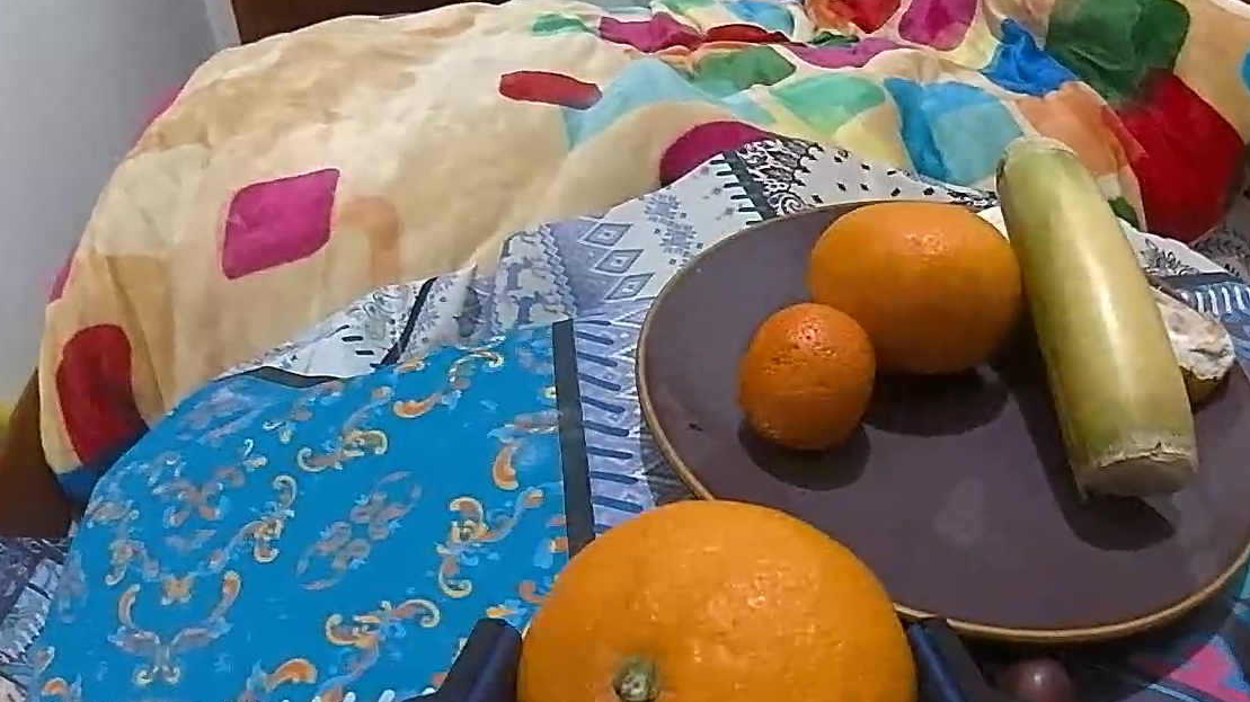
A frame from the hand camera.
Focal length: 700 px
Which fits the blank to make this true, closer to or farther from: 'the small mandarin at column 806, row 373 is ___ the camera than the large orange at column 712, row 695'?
farther from
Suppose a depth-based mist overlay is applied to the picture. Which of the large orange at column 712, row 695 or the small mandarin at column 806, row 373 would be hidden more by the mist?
the small mandarin
